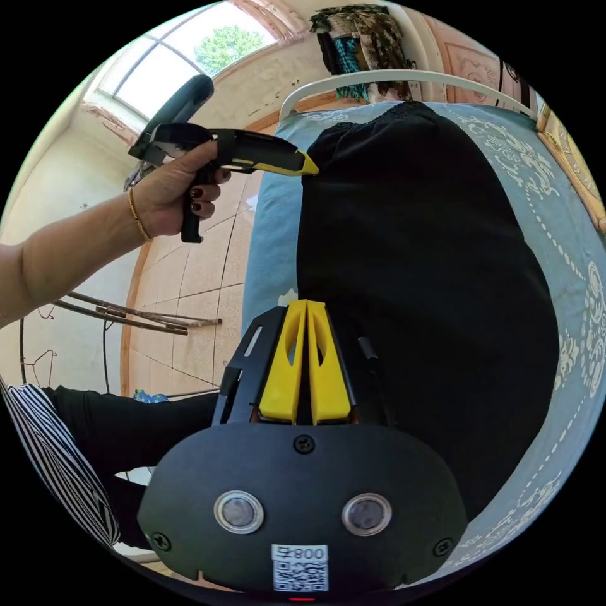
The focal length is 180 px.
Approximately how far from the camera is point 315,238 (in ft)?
0.636

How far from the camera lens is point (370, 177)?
0.169 m

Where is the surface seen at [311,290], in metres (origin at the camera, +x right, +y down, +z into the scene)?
(0.008, -0.020, 0.193)

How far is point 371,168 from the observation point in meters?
0.167

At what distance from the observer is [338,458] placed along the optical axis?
0.132 ft

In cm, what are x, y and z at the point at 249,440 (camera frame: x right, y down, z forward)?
(-1.7, 4.1, 4.4)

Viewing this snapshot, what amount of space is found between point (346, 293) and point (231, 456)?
0.521 feet

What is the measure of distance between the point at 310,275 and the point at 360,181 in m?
0.132

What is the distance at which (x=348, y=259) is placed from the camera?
0.573 feet

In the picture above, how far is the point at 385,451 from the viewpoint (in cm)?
4.0

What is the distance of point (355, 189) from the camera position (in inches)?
6.95

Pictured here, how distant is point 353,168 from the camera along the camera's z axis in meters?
0.177

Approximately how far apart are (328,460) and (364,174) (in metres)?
0.253

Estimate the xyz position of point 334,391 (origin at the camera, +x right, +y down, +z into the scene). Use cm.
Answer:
(1.2, 3.3, 6.6)

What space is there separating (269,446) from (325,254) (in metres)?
0.180

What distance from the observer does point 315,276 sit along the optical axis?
0.191 m

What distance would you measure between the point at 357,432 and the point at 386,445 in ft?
0.035
